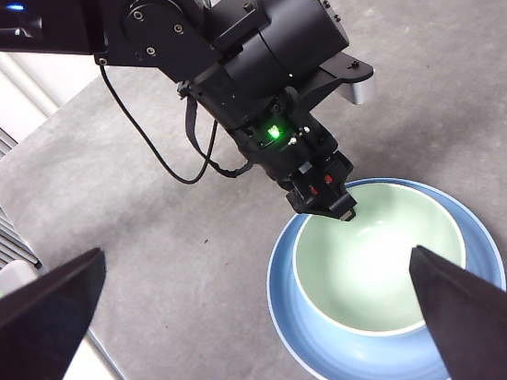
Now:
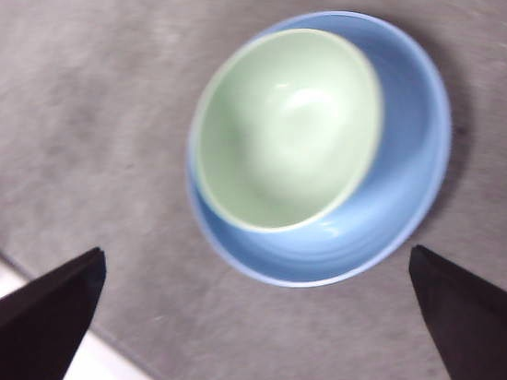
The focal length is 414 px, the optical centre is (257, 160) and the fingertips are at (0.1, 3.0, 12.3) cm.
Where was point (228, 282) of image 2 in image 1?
[271, 374]
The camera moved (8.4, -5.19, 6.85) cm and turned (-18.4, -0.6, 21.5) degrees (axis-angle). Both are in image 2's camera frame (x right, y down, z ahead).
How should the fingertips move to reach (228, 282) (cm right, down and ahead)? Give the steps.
Match in image 1: (271, 374)
Lens distortion: small
With the camera's turn undone = (271, 374) rotated by (18.4, 0.6, -21.5) degrees = (320, 210)
Shift in x = 320 − 228 = 92 px
Pixels from centre = 320 − 257 = 63 px
Depth = (focal length × move right − pixels from centre × move ahead) ÷ shift = (414 × 8.4 − 63 × 6.85) ÷ 92 = (3477.6 − 431.55) ÷ 92 = 3046.05 ÷ 92 = 33.1 cm
Right of the camera = (x − centre x) × depth ÷ focal length = (228 − 257) × 33.1 ÷ 414 = -2.3 cm
Down from the camera = (y − centre y) × depth ÷ focal length = (282 − 160) × 33.1 ÷ 414 = 9.8 cm
Offset = (right, down, depth) − fingertips = (-2.3, 9.8, 33.1) − (0.1, 3.0, 12.3) = (-2.4, 6.8, 20.8) cm
Between the fingers? no
